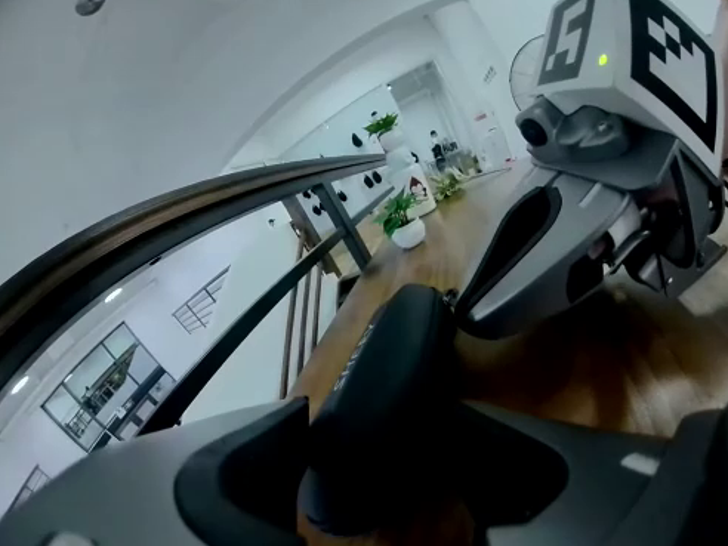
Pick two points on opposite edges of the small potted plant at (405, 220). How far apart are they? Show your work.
Physical size ≈ 9.3 cm
Edges: (387, 201), (423, 238)
Apparent size = √((423 - 387)² + (238 - 201)²) = 52 px
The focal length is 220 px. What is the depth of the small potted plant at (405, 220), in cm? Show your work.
Distance from the camera = focal length · physical size / apparent size = 220 · 9.3 / 52 = 39.3 cm
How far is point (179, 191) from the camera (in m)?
0.244
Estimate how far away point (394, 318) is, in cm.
13.2
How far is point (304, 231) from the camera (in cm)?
255.0
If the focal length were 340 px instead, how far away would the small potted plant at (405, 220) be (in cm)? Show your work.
Distance from the camera = focal length · physical size / apparent size = 340 · 9.3 / 52 = 60.8 cm
